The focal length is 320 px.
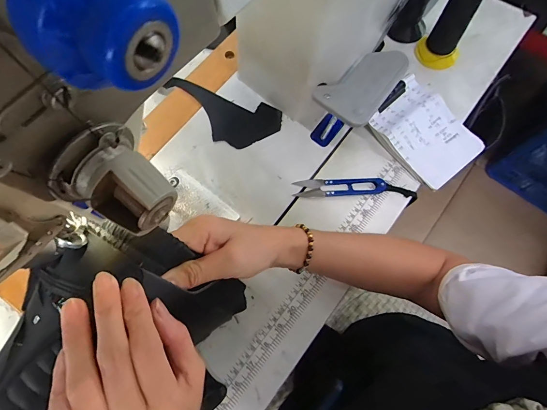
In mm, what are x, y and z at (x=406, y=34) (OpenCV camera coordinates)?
(211, -272, 511)

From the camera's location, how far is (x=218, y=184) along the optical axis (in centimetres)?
42.3

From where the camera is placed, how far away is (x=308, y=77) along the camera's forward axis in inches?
13.97

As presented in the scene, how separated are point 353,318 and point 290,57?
0.44 meters

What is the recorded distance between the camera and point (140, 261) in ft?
0.69

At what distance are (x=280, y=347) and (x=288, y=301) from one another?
0.05 m

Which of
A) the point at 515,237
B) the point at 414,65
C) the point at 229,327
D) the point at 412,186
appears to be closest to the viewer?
the point at 229,327

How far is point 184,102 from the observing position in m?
0.45

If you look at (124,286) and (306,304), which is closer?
(124,286)

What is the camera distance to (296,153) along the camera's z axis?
0.45 m

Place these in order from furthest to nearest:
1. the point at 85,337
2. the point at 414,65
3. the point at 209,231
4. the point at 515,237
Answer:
the point at 515,237, the point at 414,65, the point at 209,231, the point at 85,337

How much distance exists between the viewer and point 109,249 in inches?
8.17

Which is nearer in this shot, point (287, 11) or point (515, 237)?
point (287, 11)

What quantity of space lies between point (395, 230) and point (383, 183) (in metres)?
1.17

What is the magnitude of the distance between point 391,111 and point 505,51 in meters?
0.38

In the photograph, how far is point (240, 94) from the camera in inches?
17.98

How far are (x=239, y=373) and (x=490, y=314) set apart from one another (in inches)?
10.21

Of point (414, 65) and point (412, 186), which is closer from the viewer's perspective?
point (412, 186)

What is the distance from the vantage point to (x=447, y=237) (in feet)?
4.80

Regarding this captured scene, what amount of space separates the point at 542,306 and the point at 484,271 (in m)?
0.07

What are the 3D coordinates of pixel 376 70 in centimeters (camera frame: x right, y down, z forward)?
(12.0, -15.7, 37.7)

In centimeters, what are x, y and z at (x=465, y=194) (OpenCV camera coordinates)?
(82.2, -4.5, 138.3)

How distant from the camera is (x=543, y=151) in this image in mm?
1250
